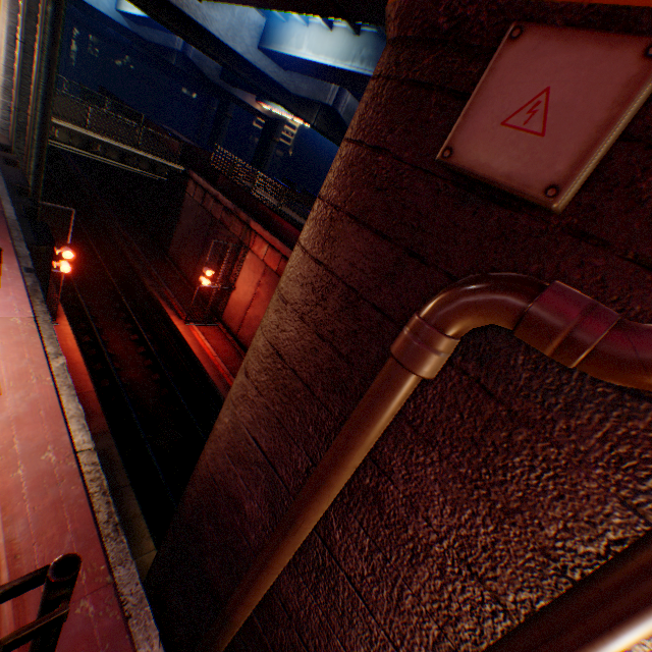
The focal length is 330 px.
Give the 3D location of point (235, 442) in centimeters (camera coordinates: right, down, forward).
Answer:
(-82, 107, 298)

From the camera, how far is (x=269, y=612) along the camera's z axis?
2688 millimetres

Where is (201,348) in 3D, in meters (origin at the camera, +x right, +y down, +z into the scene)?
(-6.26, 1.15, 16.34)

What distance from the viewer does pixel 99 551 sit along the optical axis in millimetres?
2189

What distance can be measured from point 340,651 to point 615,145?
128 inches

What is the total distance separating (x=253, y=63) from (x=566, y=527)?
23.1 m

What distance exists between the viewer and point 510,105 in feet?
4.58

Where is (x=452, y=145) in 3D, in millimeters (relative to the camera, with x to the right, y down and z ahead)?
(604, -862, 1554)

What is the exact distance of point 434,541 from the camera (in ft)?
5.90

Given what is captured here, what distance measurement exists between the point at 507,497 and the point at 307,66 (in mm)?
20376

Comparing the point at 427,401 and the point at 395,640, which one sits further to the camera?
the point at 395,640

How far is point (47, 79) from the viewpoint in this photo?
14.1m

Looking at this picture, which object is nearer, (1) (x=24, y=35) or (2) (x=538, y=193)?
(2) (x=538, y=193)

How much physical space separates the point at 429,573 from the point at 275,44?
72.4ft

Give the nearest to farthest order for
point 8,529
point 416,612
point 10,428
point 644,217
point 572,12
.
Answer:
point 644,217, point 572,12, point 416,612, point 8,529, point 10,428

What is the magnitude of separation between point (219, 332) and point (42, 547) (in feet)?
55.4

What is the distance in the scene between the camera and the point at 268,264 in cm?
1642

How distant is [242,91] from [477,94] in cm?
5158

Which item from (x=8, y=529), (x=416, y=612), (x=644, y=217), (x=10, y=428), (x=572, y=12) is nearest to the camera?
(x=644, y=217)

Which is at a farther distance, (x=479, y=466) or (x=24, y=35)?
(x=24, y=35)

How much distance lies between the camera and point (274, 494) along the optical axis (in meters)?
2.64

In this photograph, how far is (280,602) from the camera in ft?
8.53

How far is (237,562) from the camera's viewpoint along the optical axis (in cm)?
296
